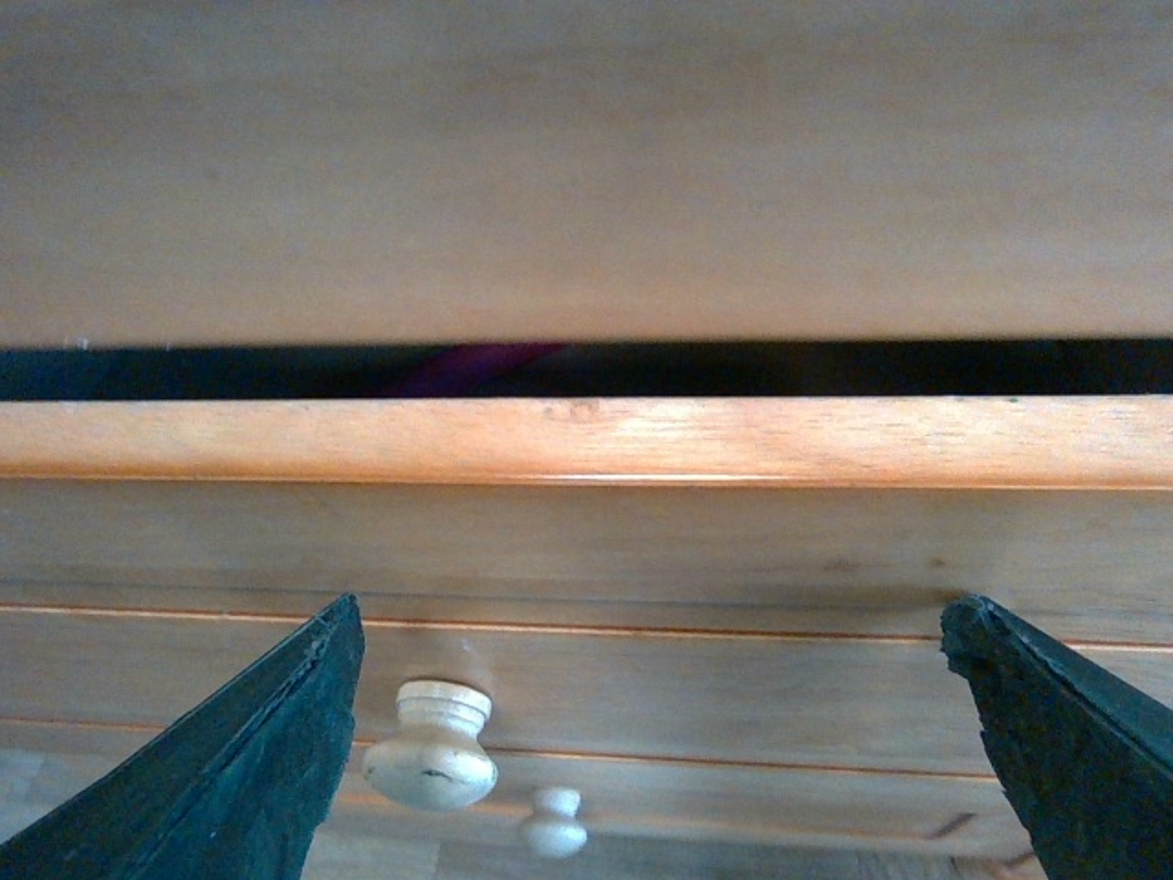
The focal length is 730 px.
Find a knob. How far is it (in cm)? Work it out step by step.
Pixel: (433, 765)
Edge pixels: (429, 681), (429, 809)
Apparent size = 809 − 681 = 128 px
Actual size ≈ 2.2 cm
Distance from the camera = focal length × actual size ÷ apparent size = 730 × 2.2 ÷ 128 = 12.5 cm
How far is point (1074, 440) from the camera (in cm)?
7.7
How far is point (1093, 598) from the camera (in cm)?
9.2
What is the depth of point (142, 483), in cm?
9.1
